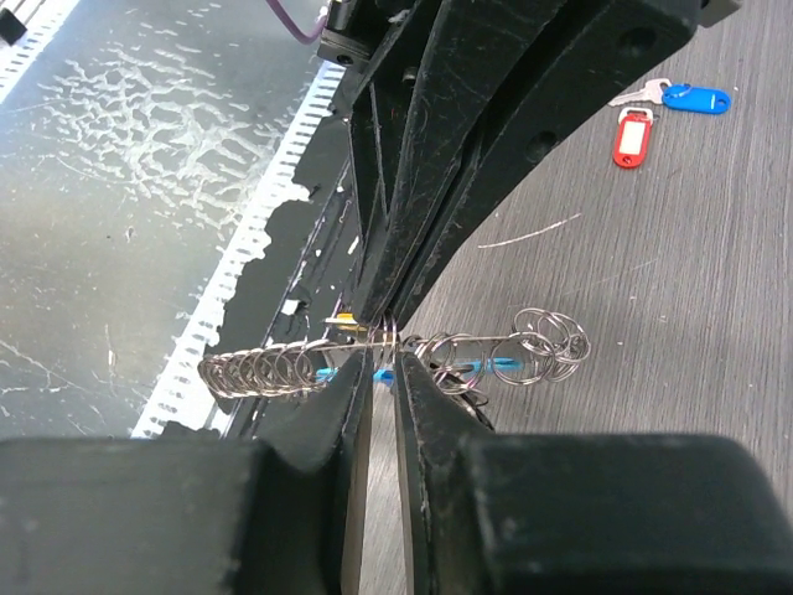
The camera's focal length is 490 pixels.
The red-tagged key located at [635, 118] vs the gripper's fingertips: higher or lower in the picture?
higher
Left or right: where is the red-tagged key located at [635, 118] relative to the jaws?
right
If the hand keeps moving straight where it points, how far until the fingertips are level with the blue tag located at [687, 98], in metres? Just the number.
0.287
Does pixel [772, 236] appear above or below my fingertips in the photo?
above
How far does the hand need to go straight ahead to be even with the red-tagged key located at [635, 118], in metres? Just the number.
0.273
